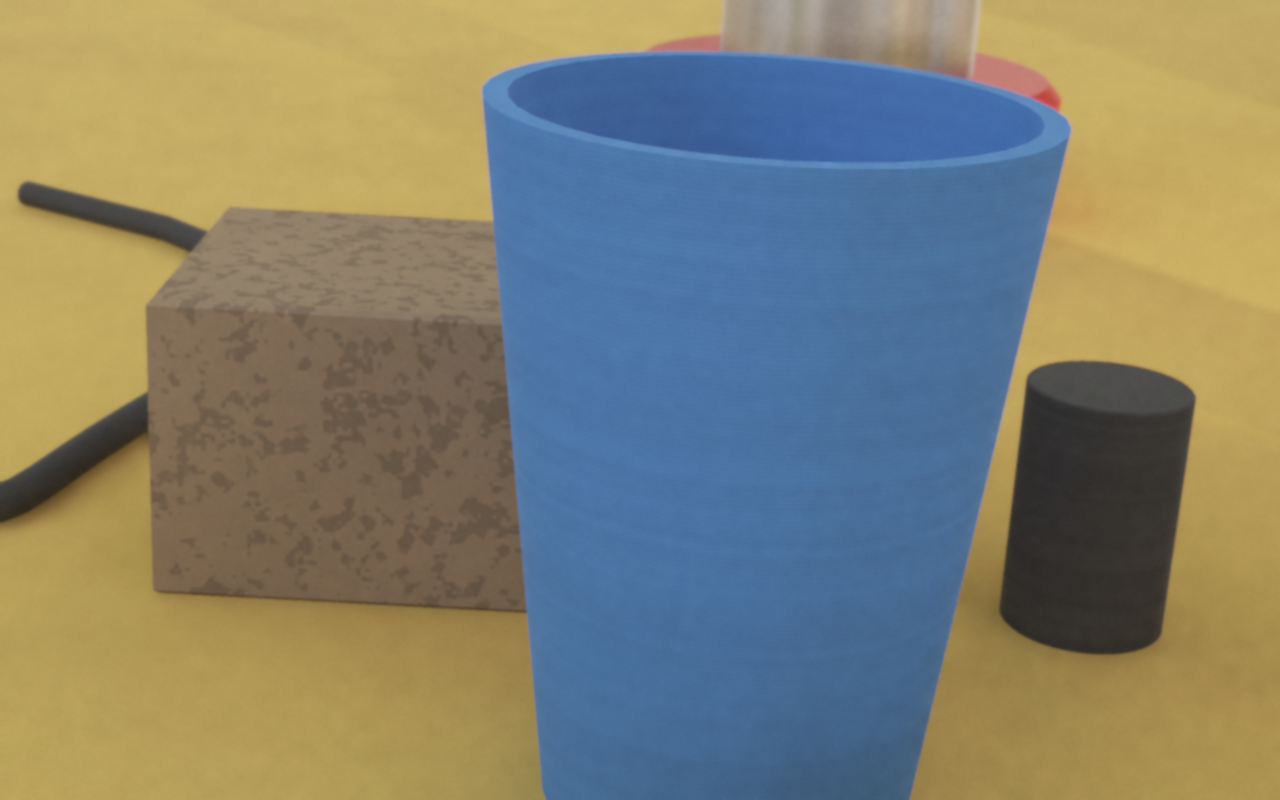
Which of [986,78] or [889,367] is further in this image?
[986,78]

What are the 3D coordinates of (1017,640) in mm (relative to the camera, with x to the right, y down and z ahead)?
(58, 37, 321)

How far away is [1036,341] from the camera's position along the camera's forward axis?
472mm

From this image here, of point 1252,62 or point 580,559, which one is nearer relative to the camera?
point 580,559

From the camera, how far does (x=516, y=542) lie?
1.038ft

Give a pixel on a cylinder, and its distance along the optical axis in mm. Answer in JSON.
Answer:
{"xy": [1095, 505], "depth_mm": 310}

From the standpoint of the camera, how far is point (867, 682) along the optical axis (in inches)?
9.60

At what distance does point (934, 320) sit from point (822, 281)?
1.5 centimetres

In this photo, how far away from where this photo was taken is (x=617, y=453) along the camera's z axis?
0.761 feet

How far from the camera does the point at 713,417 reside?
22.5 cm

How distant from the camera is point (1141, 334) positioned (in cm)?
48.1

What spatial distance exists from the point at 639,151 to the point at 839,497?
0.04 metres

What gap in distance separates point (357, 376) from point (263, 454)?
0.02 metres

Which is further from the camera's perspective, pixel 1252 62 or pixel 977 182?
pixel 1252 62

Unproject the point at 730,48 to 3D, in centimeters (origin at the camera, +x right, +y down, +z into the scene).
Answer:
(2.5, -9.8, 58.4)

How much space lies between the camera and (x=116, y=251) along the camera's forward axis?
50.2cm

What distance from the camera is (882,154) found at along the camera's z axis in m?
0.27

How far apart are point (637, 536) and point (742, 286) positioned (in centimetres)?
3.4
